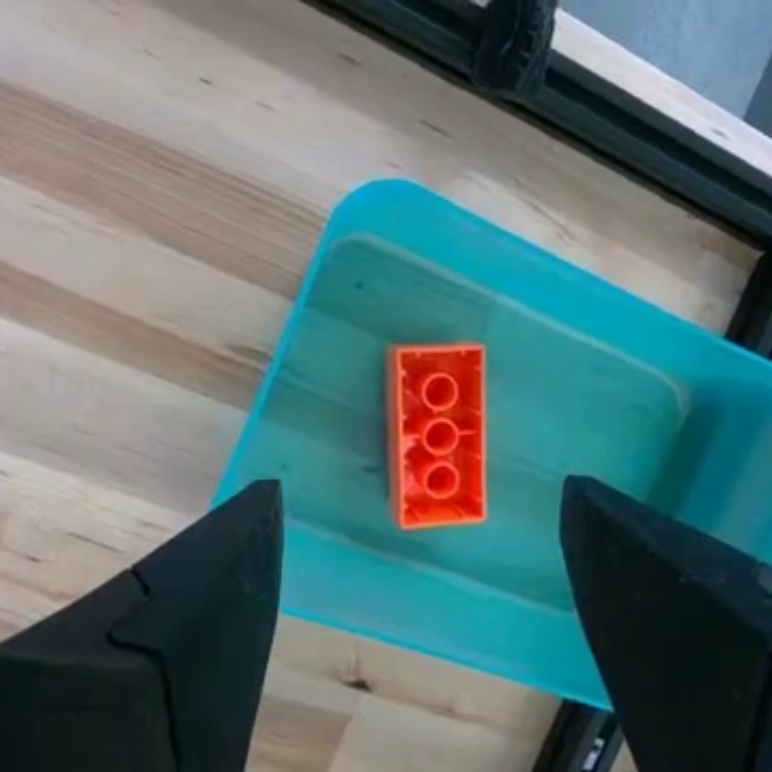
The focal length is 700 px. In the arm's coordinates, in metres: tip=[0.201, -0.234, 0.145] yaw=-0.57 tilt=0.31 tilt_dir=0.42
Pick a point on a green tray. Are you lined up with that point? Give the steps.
Green tray: at (332, 386)
Spot straight below the gripper: (322, 392)
Offset right in the picture: about 0.004 m
Offset up in the picture: about 0.003 m
Picture right, in the arm's axes = (cos(yaw), sin(yaw)) = (cos(-0.57), sin(-0.57)) = (0.842, -0.540)
Picture up, in the arm's axes = (-sin(yaw), cos(yaw)) = (0.540, 0.842)
Move = offset right * picture right + offset up * picture up = 0.004 * (0.842, -0.540) + 0.003 * (0.540, 0.842) = (0.005, 0.000) m
Target = tip + move = (0.201, -0.234) + (0.005, 0.000) = (0.206, -0.234) m
Length of the move = sqrt(0.005^2 + 0.000^2) = 0.005 m
Lined up (within 0.02 m)? 0.005 < 0.02, so yes
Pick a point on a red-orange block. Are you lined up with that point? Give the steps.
Red-orange block: at (437, 435)
Spot straight below the gripper: (322, 392)
Offset right in the picture: about 0.041 m
Offset up in the picture: about -0.015 m
Picture right, in the arm's axes = (cos(yaw), sin(yaw)) = (cos(-0.57), sin(-0.57)) = (0.842, -0.540)
Picture up, in the arm's axes = (-sin(yaw), cos(yaw)) = (0.540, 0.842)
Move = offset right * picture right + offset up * picture up = 0.041 * (0.842, -0.540) + (-0.015) * (0.540, 0.842) = (0.026, -0.035) m
Target = tip + move = (0.201, -0.234) + (0.026, -0.035) = (0.227, -0.269) m
Length of the move = sqrt(0.026^2 + (-0.035)^2) = 0.044 m
Lined up (within 0.02 m)? 0.044 >= 0.02, so no
